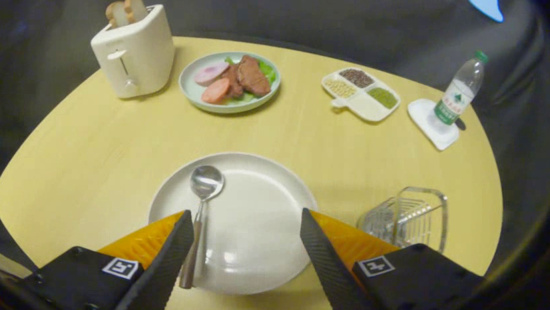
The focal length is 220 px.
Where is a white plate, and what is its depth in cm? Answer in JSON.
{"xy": [192, 89], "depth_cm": 44.6}
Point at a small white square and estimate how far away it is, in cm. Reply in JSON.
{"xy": [122, 268], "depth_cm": 5.7}
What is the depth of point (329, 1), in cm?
45.1
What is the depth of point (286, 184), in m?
0.282
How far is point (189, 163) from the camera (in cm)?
27.6
